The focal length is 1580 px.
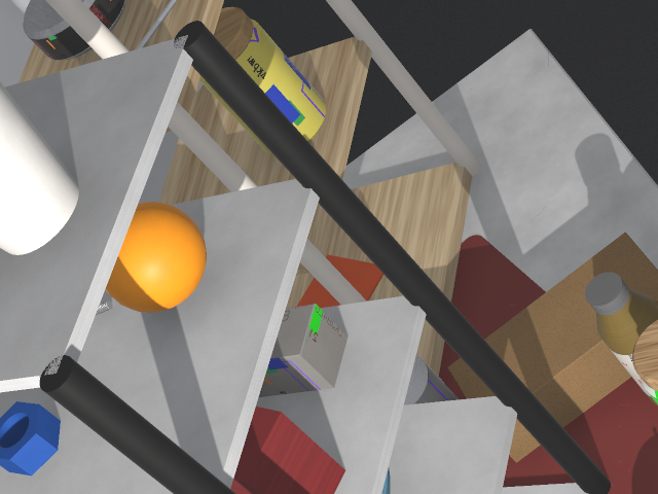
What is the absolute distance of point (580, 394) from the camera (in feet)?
4.15

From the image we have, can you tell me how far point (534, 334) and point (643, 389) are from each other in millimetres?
102

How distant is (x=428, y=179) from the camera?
1535mm

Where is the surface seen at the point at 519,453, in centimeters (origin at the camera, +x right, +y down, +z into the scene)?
(15.5, 16.8, 128.2)

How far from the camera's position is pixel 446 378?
1.39 m

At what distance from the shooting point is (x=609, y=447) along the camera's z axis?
124.6cm

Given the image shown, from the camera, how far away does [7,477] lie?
38.15 inches

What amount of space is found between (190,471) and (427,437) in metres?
0.36

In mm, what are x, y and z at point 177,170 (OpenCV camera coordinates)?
(-139, -70, 1443)

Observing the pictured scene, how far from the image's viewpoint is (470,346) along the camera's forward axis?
1085 millimetres

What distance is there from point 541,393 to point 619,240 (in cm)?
14.7

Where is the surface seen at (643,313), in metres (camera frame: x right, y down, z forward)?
(0.233, 0.049, 1.169)

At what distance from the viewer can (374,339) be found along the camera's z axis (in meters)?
1.06

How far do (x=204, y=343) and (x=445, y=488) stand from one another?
269 millimetres

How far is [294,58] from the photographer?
1445 millimetres

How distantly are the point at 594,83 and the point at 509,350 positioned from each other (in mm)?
1437

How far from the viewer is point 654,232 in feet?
4.44
